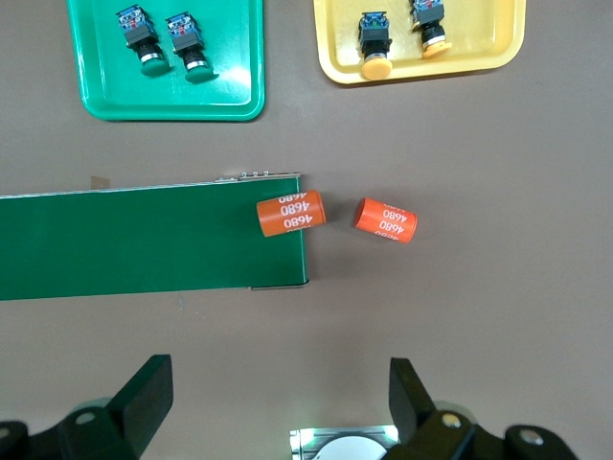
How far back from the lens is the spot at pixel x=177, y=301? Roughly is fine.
Roughly 61 cm.
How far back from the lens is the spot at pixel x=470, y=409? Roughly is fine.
Roughly 65 cm.
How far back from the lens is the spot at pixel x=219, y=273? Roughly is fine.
Roughly 52 cm.
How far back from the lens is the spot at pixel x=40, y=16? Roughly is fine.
Roughly 50 cm.
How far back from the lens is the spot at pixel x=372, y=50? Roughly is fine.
Roughly 47 cm.
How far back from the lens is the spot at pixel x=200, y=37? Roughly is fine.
Roughly 49 cm.
